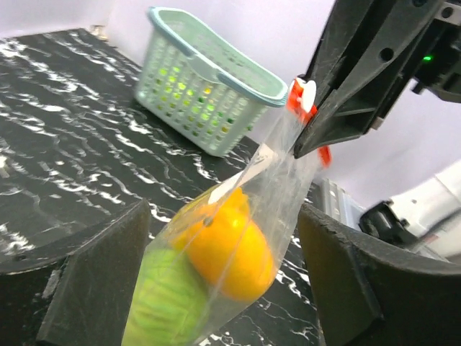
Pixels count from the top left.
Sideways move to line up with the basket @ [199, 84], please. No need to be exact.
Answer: 5 cm to the left
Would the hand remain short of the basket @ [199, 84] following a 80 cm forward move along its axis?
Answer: no
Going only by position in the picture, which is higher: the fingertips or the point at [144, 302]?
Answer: the fingertips
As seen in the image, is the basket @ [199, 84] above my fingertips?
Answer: yes
